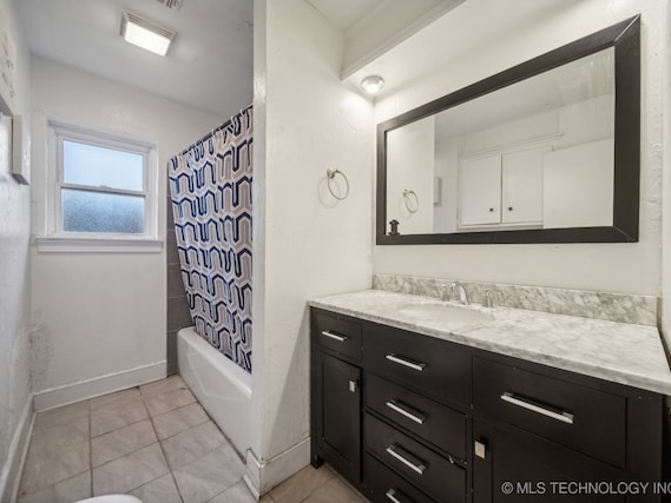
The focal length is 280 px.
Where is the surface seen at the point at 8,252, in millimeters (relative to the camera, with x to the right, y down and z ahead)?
(-1483, 5, 1281)

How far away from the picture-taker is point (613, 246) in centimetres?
104

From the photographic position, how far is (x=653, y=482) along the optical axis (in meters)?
0.60

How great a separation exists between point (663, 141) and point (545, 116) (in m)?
0.41

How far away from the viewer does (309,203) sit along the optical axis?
4.85 feet

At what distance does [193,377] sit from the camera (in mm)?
2182

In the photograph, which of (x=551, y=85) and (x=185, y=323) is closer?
(x=551, y=85)

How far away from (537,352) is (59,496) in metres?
2.10

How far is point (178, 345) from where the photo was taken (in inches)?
99.1

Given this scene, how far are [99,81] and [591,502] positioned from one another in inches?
135

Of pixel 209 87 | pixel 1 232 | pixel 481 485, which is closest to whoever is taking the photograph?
pixel 481 485

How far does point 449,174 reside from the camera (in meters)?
1.52

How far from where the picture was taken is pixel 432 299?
150cm

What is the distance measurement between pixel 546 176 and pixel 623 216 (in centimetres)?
31

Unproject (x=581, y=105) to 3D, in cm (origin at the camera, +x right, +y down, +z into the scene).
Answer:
(100, -59, 112)

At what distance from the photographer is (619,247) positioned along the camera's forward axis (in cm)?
103

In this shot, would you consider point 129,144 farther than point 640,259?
Yes

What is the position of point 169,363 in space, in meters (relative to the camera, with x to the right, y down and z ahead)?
(-1.49, 1.00, 2.51)

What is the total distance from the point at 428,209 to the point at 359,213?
1.39 feet

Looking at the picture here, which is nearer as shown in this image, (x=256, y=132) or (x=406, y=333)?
(x=406, y=333)

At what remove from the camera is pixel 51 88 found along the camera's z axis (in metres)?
2.00

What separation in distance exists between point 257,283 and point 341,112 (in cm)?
110

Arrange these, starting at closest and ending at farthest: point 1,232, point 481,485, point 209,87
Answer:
point 481,485 → point 1,232 → point 209,87
